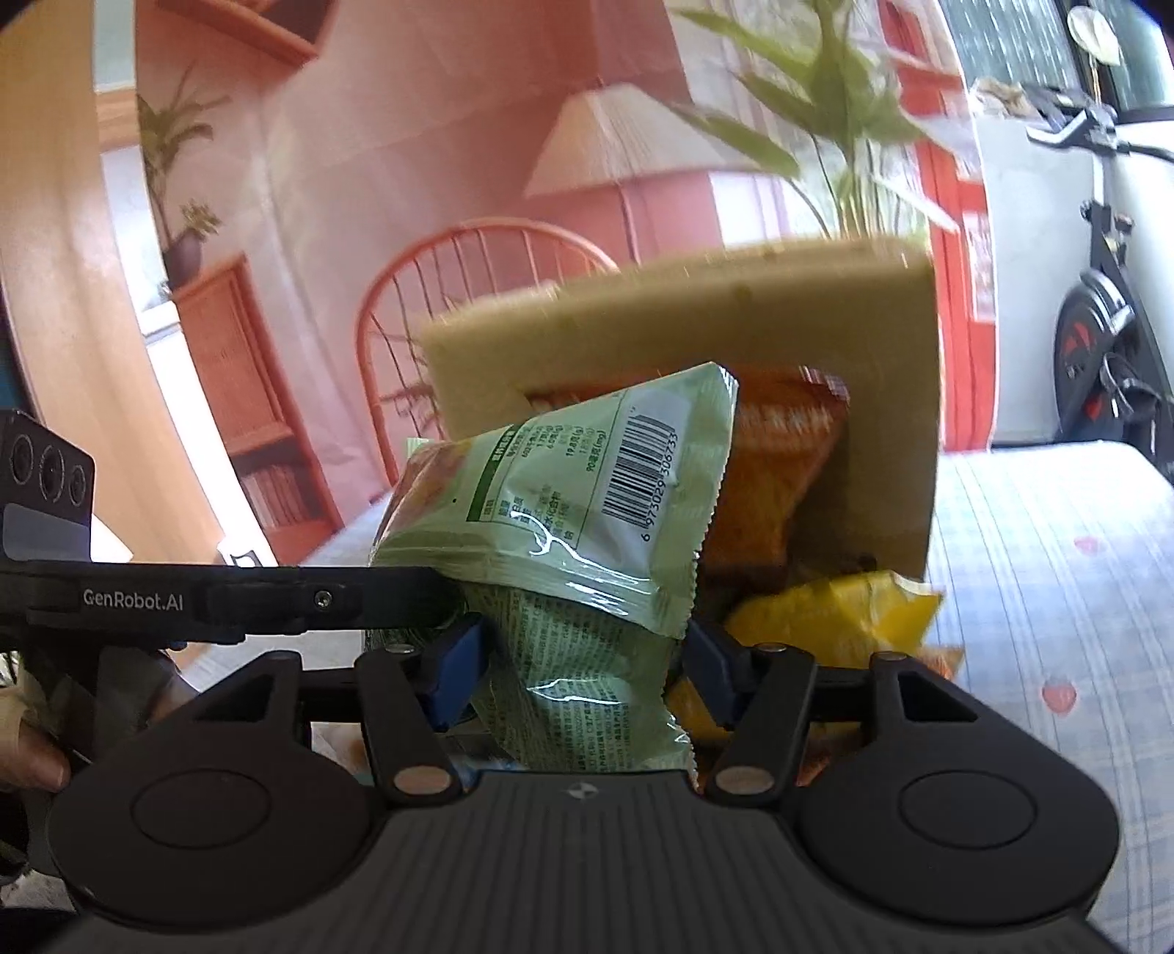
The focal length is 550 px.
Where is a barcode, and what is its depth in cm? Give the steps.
Position in the image: (646, 445)
Opposite edges: (625, 522), (655, 419)
Span in the image = sqrt((655 - 625)^2 + (522 - 419)^2) = 107 px
Actual span ≈ 2.9 cm
Depth = focal length * actual span / span in the image = 550 * 2.9 / 107 = 14.9 cm
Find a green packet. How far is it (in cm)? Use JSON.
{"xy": [577, 511], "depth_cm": 13.7}
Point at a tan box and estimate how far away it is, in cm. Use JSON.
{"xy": [845, 310], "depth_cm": 21.0}
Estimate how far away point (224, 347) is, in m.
0.707
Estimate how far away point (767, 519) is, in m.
0.206
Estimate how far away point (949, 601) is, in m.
0.291
